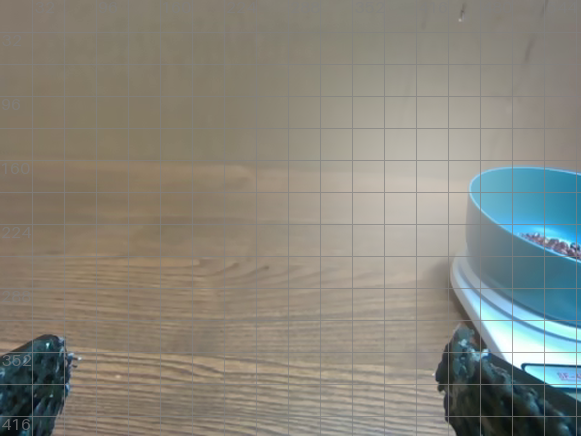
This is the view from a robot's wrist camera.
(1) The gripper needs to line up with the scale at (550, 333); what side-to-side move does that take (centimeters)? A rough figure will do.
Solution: 22 cm right.
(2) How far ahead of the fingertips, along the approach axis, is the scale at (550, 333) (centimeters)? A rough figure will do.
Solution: 15 cm from the fingertips.
